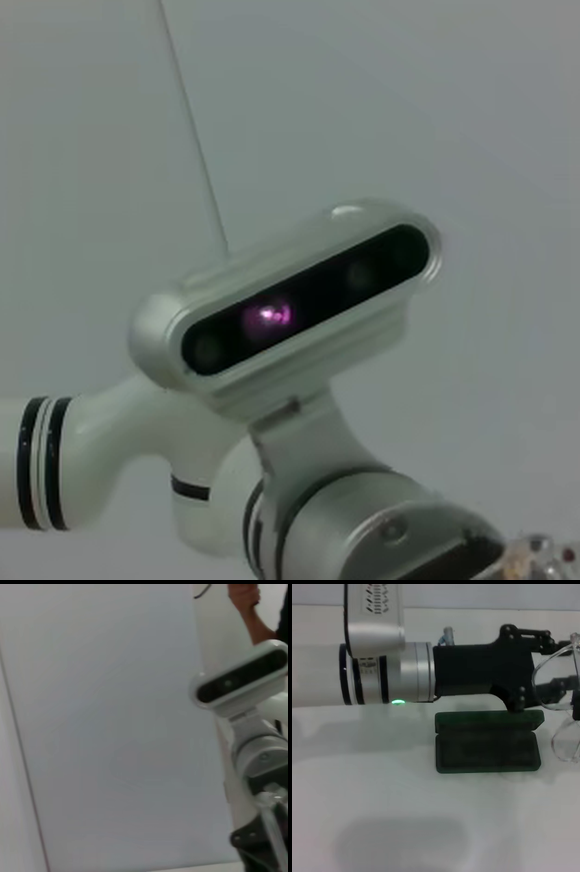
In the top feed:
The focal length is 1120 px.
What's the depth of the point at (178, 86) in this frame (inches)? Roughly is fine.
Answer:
29
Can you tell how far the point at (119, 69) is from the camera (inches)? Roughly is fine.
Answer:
29
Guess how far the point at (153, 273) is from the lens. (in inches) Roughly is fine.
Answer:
30
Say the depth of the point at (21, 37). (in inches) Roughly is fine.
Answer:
28
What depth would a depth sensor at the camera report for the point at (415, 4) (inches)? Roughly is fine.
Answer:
30
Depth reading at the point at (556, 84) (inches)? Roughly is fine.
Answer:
31
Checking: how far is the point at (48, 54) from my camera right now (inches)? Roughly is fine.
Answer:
29
